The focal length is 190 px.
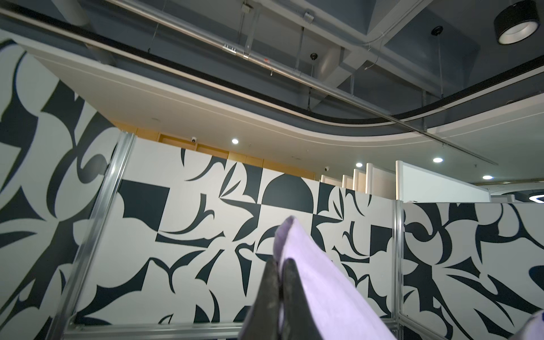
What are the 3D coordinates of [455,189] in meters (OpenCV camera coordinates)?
(1.227, 0.171, 1.313)

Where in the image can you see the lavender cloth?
(318, 280)

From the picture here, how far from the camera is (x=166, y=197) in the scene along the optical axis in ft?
2.115

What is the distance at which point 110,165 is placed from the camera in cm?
57.9

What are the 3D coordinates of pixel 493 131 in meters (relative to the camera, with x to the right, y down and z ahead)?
(2.251, -0.309, 1.980)

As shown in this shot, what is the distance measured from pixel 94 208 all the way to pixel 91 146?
7.70 inches

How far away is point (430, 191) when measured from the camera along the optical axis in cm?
122.1

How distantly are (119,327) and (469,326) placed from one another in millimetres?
1118

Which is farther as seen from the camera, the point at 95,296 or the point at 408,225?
the point at 408,225

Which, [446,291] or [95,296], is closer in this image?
[95,296]

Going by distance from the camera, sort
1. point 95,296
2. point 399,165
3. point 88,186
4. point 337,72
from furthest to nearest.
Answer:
point 337,72 → point 399,165 → point 95,296 → point 88,186

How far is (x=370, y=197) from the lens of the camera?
0.931 m

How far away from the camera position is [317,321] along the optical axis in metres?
0.090

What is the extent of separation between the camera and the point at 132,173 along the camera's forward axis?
0.622 m

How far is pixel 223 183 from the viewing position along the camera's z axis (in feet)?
2.336

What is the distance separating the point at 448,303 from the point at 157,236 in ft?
3.518

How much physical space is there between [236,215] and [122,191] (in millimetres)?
372

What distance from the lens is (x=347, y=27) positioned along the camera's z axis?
1.765m
